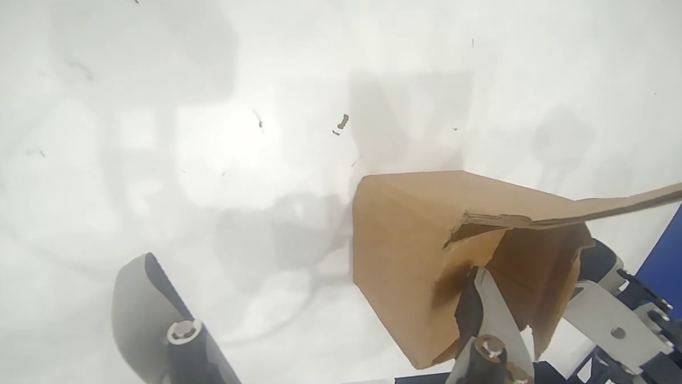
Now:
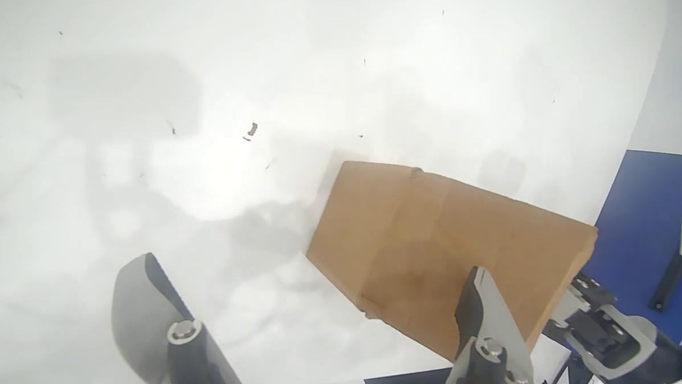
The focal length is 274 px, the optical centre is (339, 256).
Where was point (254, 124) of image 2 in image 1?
[345, 116]
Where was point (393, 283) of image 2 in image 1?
hidden
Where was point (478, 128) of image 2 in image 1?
[576, 120]
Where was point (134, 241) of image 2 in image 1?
[211, 243]
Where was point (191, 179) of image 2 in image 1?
[273, 178]
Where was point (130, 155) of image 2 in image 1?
[211, 151]
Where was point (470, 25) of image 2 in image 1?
[584, 3]
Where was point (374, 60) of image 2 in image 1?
[481, 40]
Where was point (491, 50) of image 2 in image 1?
[602, 32]
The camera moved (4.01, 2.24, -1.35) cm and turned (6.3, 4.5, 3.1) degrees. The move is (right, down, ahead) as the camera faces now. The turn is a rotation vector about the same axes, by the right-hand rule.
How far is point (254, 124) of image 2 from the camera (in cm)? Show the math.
Same point in image 1: (345, 116)
Lens distortion: small
With the camera's turn undone = (345, 116) rotated by (-6.3, -4.5, -3.1) degrees = (317, 152)
Parallax in x = 317 − 254 = 63 px
Pixels from centre = 317 − 339 = -22 px
Depth = (focal length × move right − pixels from centre × move ahead) / parallax = (274 × 4.01 − (-22) × (-1.35)) / 63 = (1098.74 − 29.7) / 63 = 1069.04 / 63 = 17.0 cm
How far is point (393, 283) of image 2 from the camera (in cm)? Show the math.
Same point in image 1: hidden, so can't triangulate
Depth ≈ 14.8 cm
